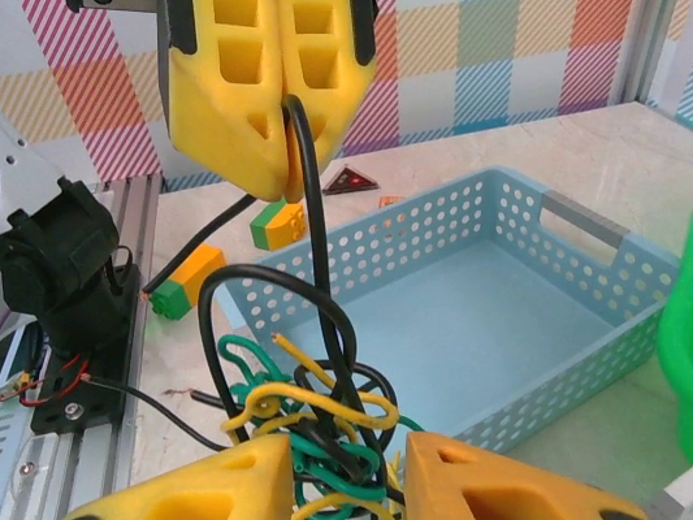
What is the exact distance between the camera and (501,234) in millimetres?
509

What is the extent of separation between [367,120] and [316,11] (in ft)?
2.095

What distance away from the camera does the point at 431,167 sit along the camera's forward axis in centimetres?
66.7

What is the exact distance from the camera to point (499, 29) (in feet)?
2.339

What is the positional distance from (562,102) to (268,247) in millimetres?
549

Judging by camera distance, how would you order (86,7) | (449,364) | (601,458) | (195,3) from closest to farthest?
(195,3)
(86,7)
(601,458)
(449,364)

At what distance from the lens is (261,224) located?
0.539 m

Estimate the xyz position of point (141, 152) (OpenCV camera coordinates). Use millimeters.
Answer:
(-283, -148, 701)

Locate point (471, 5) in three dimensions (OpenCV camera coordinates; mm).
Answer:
(166, -338, 685)

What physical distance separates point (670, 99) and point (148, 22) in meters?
0.728

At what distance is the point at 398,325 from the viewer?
450 mm

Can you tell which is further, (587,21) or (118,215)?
(587,21)

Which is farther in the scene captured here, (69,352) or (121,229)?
(121,229)

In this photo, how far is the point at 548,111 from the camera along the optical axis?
81.3 cm

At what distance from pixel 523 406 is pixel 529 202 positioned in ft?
0.714

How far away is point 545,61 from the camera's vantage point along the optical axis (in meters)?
0.760

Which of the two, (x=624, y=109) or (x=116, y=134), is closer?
(x=116, y=134)

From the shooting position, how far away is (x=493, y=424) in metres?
0.299

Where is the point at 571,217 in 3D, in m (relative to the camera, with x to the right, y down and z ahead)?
(0.188, -0.035, 0.428)

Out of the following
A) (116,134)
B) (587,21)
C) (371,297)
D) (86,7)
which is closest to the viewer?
(86,7)

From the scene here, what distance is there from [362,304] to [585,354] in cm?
21.1

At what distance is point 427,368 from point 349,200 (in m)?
0.270

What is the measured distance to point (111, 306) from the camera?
17.39 inches
